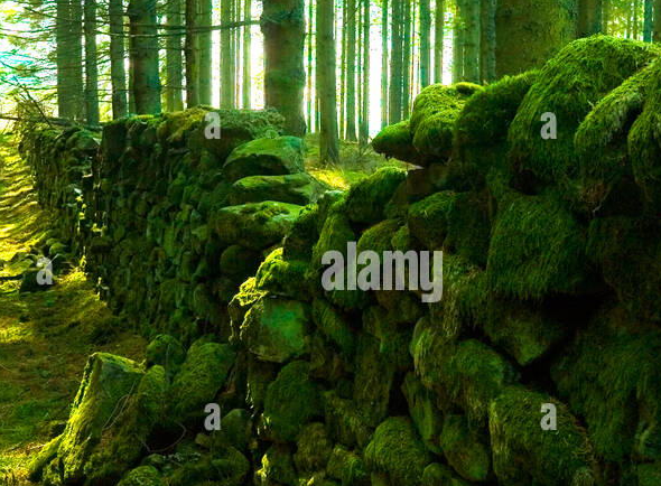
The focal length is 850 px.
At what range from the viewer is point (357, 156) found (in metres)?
18.3

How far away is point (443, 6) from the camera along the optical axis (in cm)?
2389

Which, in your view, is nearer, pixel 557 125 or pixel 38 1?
pixel 557 125

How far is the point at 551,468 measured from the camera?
252cm

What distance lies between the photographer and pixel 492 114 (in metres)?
3.33

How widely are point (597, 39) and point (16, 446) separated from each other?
487 centimetres

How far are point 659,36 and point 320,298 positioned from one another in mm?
12209

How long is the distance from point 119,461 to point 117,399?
47 cm

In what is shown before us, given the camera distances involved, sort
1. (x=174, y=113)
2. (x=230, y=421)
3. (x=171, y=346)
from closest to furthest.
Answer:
(x=230, y=421) < (x=171, y=346) < (x=174, y=113)

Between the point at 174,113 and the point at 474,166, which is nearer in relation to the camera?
the point at 474,166

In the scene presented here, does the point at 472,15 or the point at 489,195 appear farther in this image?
the point at 472,15

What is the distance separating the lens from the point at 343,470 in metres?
3.98

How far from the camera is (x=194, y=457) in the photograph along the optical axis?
5040 millimetres

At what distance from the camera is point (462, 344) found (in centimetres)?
313

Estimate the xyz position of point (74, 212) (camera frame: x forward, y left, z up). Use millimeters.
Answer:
(12525, 3649, 410)

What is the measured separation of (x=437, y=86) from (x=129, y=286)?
5.70 meters

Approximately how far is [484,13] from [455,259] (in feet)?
42.4

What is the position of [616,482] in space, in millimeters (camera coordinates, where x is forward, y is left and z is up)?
(2364, -829, -692)

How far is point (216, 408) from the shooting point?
526cm

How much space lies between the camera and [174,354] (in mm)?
6167

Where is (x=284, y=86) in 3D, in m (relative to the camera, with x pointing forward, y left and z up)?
(8.49, 0.44, 1.50)

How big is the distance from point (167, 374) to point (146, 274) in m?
2.56

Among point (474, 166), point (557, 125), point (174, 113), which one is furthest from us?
point (174, 113)
